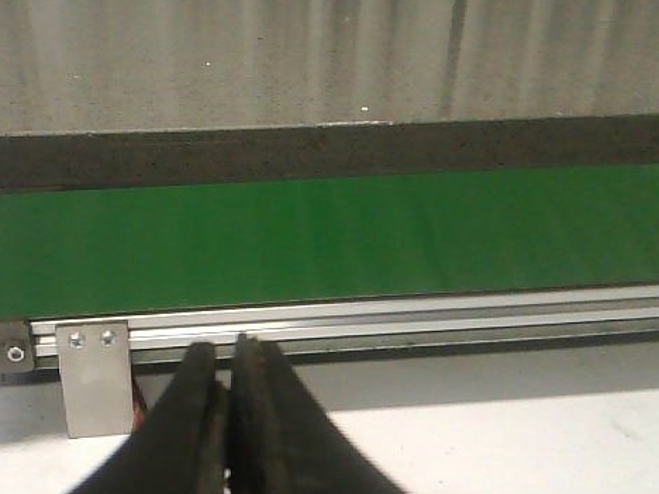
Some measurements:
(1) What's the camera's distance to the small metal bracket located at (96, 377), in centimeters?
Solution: Looking through the camera, the small metal bracket located at (96, 377) is about 33.8 centimeters away.
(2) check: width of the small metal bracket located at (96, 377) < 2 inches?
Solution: yes
